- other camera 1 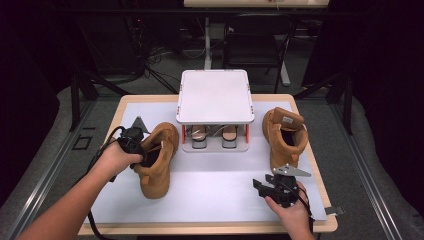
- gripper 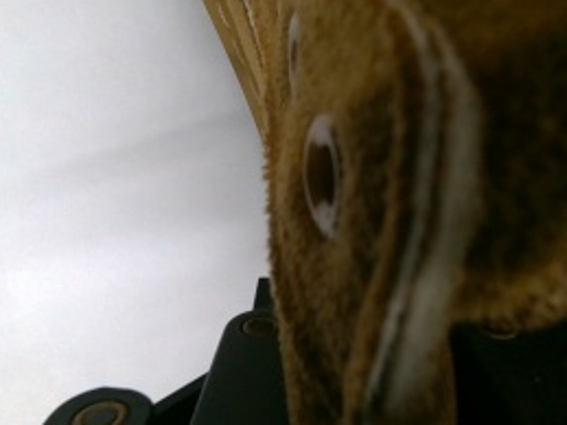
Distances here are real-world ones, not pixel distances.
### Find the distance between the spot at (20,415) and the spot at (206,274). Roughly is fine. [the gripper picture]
Looks like 10 centimetres.

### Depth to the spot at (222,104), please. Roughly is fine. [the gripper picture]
Roughly 17 centimetres.

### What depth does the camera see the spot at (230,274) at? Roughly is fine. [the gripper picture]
19 centimetres.

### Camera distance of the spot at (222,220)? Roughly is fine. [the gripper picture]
Estimated at 18 centimetres.

